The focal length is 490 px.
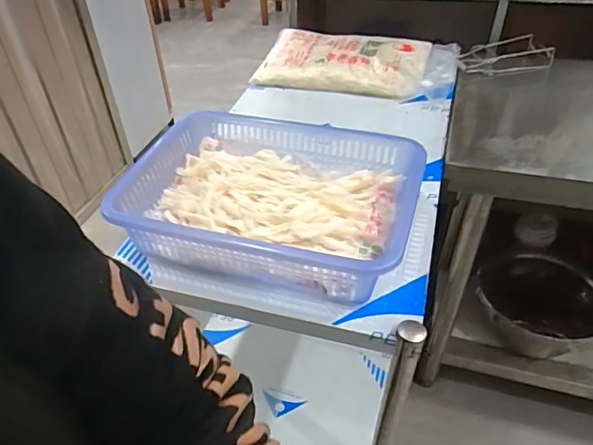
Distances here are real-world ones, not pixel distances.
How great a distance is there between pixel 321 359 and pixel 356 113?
0.531m

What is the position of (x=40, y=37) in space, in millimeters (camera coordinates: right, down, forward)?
(-883, -634, 1641)

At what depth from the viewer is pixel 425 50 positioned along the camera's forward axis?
1151mm

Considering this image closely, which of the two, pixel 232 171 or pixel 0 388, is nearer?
pixel 0 388

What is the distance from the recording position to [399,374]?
0.604 meters

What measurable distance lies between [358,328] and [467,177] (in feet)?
1.310

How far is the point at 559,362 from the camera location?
3.972 ft

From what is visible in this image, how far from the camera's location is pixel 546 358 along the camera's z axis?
3.993 feet

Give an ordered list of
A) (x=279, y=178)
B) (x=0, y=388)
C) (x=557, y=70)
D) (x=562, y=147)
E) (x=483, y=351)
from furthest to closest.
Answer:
(x=483, y=351), (x=557, y=70), (x=562, y=147), (x=279, y=178), (x=0, y=388)

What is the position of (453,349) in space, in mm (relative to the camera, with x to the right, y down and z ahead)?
(389, 319, 1231)

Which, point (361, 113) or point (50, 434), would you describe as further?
point (361, 113)

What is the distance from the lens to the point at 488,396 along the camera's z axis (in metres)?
1.335

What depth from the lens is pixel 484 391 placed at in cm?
134.6

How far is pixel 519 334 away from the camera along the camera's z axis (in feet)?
3.785

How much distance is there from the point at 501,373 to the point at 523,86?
2.204ft

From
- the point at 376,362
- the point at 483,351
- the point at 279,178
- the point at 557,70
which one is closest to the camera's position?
the point at 279,178

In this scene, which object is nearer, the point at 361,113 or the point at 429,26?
the point at 361,113

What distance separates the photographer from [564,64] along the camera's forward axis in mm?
1115

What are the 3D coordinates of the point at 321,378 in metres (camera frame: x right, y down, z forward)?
(0.052, 0.331, 1.017)

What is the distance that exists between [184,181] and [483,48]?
0.740m

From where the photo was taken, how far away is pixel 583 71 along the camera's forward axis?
1.110m

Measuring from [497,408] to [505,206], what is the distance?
60.5cm

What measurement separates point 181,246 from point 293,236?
15.0 cm
